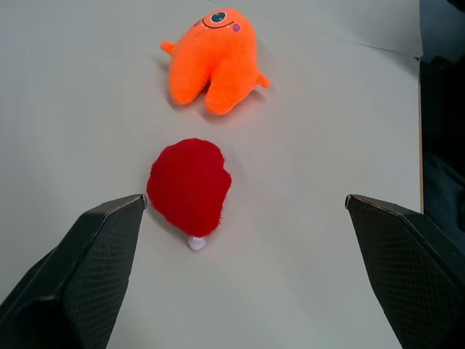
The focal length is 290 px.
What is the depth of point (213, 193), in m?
0.22
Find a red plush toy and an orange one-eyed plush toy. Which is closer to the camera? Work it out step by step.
Red plush toy: pixel (189, 185), depth ≈ 21.2 cm
Orange one-eyed plush toy: pixel (213, 58), depth ≈ 27.3 cm
Depths: 21.2 < 27.3
Answer: red plush toy
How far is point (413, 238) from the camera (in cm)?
6.7
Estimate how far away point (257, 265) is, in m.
0.23
